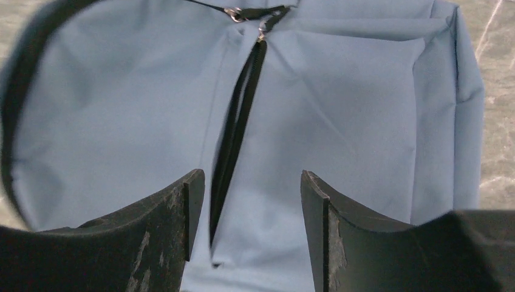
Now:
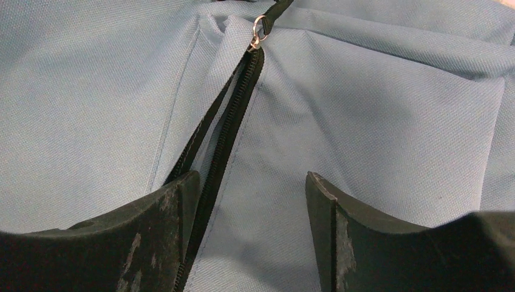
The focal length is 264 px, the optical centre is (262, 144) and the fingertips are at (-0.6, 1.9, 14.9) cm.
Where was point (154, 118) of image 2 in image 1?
[206, 93]
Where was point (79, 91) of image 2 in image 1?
[162, 84]
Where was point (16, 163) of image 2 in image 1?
[127, 127]
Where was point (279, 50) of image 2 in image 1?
[278, 43]
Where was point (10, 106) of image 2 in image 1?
[125, 96]
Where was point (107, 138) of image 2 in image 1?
[179, 108]
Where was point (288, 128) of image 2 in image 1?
[285, 88]
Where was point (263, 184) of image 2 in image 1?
[273, 127]
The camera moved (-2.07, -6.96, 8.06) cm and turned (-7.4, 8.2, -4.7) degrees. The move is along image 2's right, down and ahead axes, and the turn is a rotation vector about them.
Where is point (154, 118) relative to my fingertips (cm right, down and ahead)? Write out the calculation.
Match in image 1: (206, 93)
Lens distortion: small
Corrected for the turn = (206, 93) rotated by (7.4, -8.2, 4.7) degrees = (168, 47)
Parallax in y = 47 - 118 = -71 px
Pixels from centre = 47 - 144 = -97 px
Depth = (focal length × move down - pixels from centre × move ahead) / parallax = (264 × (-6.96) - (-97) × 8.06) / (-71) = (-1837.44 - (-781.82)) / (-71) = -1055.62 / (-71) = 14.9 cm
Right of the camera = (x - centre x) × depth / focal length = (154 - 262) × 14.9 / 264 = -6.1 cm
Down from the camera = (y - centre y) × depth / focal length = (118 - 144) × 14.9 / 264 = -1.5 cm
Offset = (right, down, depth) - fingertips = (-6.1, -1.5, 14.9) - (-0.6, 1.9, 14.9) = (-5.5, -3.4, 0.0) cm
Would the fingertips close on that exact spot? no
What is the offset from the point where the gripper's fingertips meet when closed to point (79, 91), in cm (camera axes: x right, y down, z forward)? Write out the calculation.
Match in image 1: (162, 84)
Lens distortion: small
Corrected for the turn = (162, 84) rotated by (7.4, -8.2, 4.7) degrees = (118, 30)
Parallax in y = 30 - 91 = -61 px
Pixels from centre = 30 - 144 = -114 px
Depth = (focal length × move down - pixels from centre × move ahead) / parallax = (264 × (-6.96) - (-114) × 8.06) / (-61) = (-1837.44 - (-918.84)) / (-61) = -918.6 / (-61) = 15.1 cm
Right of the camera = (x - centre x) × depth / focal length = (79 - 262) × 15.1 / 264 = -10.5 cm
Down from the camera = (y - centre y) × depth / focal length = (91 - 144) × 15.1 / 264 = -3.0 cm
Offset = (right, down, depth) - fingertips = (-10.5, -3.0, 15.1) - (-0.6, 1.9, 14.9) = (-9.9, -4.9, 0.2) cm
Would the fingertips close on that exact spot? no
